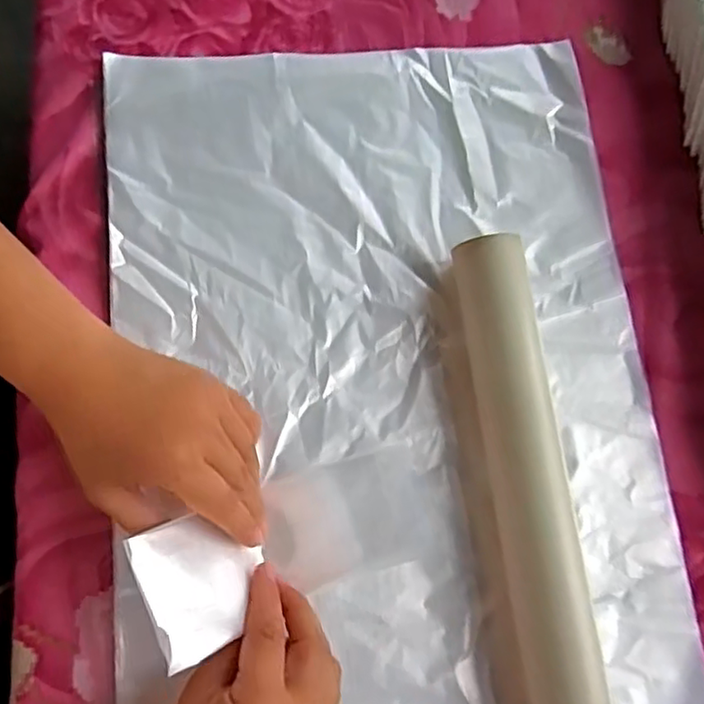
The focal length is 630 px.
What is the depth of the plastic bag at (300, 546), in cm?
32.9
